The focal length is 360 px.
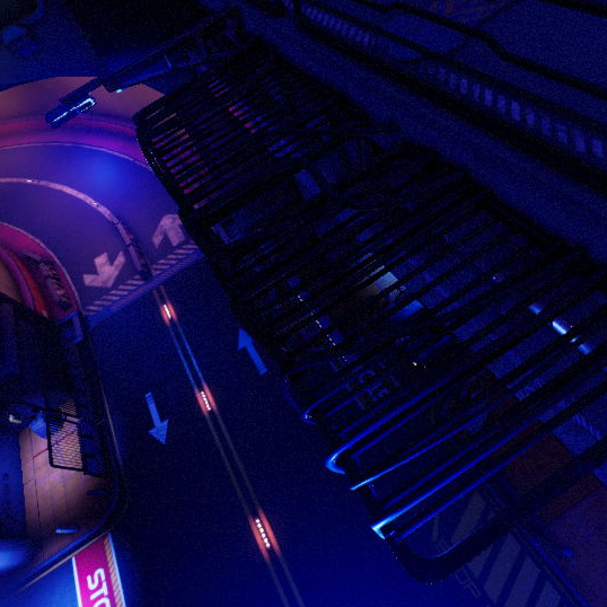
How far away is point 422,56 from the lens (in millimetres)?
3824

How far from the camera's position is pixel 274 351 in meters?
2.78

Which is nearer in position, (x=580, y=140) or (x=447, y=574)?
(x=447, y=574)

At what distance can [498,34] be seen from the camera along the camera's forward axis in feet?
12.3

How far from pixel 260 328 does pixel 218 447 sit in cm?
1454

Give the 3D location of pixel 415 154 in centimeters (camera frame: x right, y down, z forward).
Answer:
(104, -138, 342)

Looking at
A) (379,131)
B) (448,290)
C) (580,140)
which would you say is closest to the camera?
(580,140)

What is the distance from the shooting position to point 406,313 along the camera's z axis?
1670cm

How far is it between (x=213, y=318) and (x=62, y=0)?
1311 centimetres

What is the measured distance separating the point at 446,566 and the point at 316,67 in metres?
4.94

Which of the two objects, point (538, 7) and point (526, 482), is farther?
point (526, 482)

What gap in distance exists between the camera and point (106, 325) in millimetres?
21059

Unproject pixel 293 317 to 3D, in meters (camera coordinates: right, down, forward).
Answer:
(-0.08, 0.12, 2.83)

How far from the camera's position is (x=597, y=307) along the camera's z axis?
126 inches

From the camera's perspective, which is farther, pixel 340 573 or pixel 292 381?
pixel 340 573

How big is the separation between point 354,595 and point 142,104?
30702mm

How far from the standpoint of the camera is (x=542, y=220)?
2704 mm

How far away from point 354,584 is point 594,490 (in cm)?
850

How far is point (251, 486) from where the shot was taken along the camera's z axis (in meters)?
14.5

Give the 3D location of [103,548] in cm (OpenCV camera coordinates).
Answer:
(-838, 1028, 1464)

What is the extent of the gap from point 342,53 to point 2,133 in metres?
48.5

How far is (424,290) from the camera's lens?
2764mm

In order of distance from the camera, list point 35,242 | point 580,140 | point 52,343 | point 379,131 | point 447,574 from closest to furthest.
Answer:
1. point 447,574
2. point 580,140
3. point 379,131
4. point 52,343
5. point 35,242
